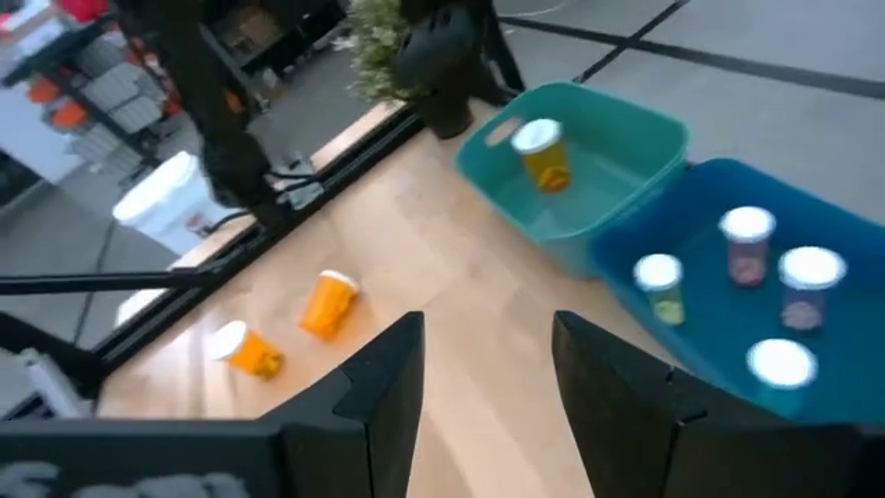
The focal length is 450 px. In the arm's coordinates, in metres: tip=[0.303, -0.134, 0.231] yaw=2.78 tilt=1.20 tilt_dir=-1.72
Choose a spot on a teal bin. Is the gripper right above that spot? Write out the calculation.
Teal bin: at (625, 140)
Where the gripper would land: below the image
Offset right in the image ≈ 0.079 m
Offset up in the image ≈ 0.305 m
Image right, in the arm's axes = (cos(yaw), sin(yaw)) = (cos(2.78), sin(2.78)) = (-0.935, 0.354)
Image up, in the arm's axes = (-sin(yaw), cos(yaw)) = (-0.354, -0.935)
Move = offset right * image right + offset up * image up = 0.079 * (-0.935, 0.354) + 0.305 * (-0.354, -0.935) = (-0.182, -0.257) m
New position = tip + move = (0.303, -0.134) + (-0.182, -0.257) = (0.121, -0.391) m
Distance to move = sqrt((-0.182)^2 + (-0.257)^2) = 0.315 m
Lined up (within 0.02 m)? 0.315 >= 0.02, so no
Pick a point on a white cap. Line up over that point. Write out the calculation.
White cap: at (812, 264)
Where the gripper would land: below the image
Offset right in the image ≈ 0.132 m
Offset up in the image ≈ 0.109 m
Image right, in the arm's axes = (cos(yaw), sin(yaw)) = (cos(2.78), sin(2.78)) = (-0.935, 0.354)
Image up, in the arm's axes = (-sin(yaw), cos(yaw)) = (-0.354, -0.935)
Move = offset right * image right + offset up * image up = 0.132 * (-0.935, 0.354) + 0.109 * (-0.354, -0.935) = (-0.162, -0.055) m
New position = tip + move = (0.303, -0.134) + (-0.162, -0.055) = (0.141, -0.189) m
Distance to move = sqrt((-0.162)^2 + (-0.055)^2) = 0.171 m
Lined up to begin with (within 0.02 m)? 0.171 >= 0.02, so no
